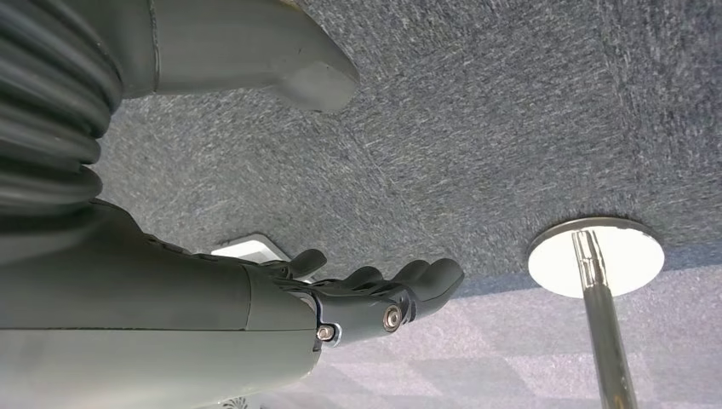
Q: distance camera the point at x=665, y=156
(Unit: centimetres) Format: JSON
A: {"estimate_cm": 73.8}
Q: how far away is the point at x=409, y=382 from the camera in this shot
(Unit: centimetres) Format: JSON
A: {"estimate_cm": 208.7}
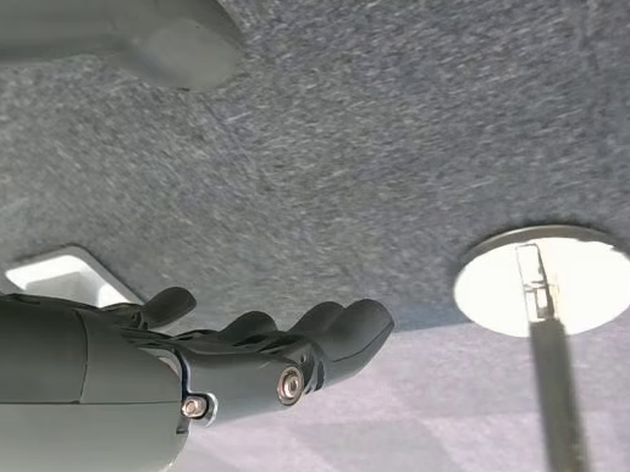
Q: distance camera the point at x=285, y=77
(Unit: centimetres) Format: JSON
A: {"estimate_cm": 84.3}
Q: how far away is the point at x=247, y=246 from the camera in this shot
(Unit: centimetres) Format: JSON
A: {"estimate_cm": 118.3}
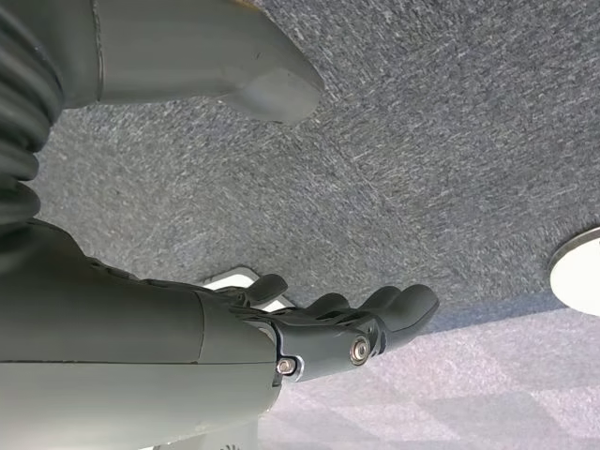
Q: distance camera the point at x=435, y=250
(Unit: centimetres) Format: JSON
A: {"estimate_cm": 105.4}
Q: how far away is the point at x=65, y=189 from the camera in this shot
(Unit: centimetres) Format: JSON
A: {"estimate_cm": 138.2}
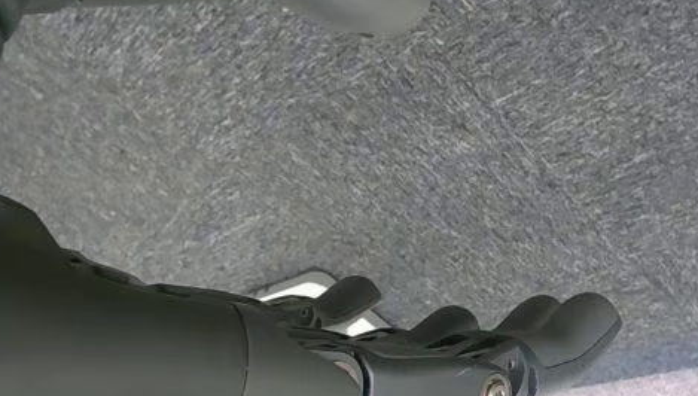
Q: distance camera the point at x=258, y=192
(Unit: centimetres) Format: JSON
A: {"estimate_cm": 126.8}
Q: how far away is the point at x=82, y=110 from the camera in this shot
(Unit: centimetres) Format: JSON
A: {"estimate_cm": 129.1}
